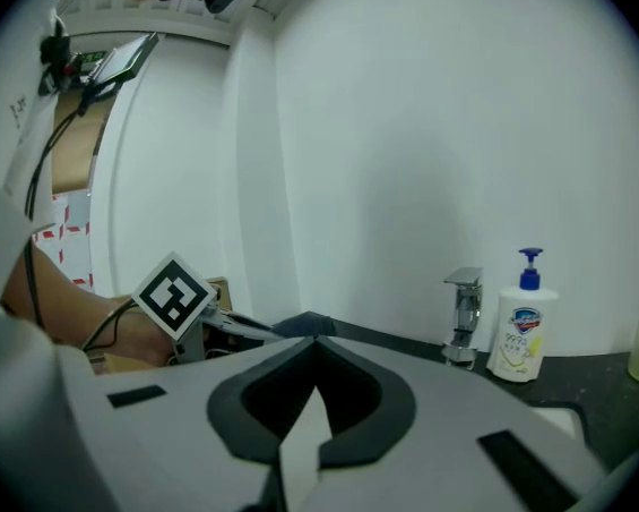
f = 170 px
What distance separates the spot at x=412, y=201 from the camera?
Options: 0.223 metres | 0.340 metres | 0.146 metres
0.340 metres
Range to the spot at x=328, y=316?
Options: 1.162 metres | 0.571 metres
0.571 metres
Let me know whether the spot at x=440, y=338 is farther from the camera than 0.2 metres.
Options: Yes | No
Yes
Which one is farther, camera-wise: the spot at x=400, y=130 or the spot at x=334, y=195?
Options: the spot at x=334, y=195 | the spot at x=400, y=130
the spot at x=334, y=195
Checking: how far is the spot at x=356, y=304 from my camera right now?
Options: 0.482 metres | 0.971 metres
0.482 metres
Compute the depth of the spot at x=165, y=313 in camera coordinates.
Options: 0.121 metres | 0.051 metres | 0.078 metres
0.121 metres
